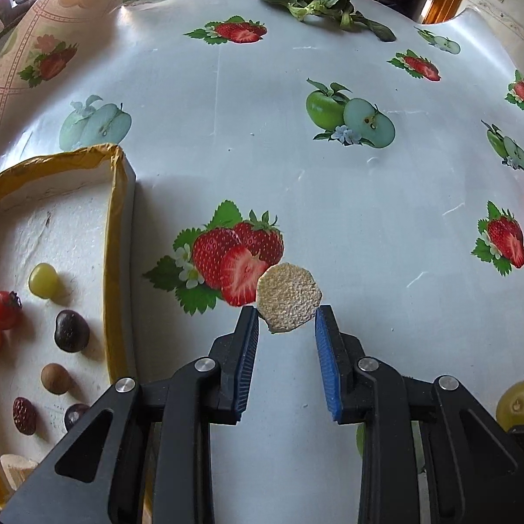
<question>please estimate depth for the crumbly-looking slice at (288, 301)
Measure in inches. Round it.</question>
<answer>5in</answer>
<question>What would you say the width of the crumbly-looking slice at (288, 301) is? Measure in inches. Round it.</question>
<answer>1in</answer>
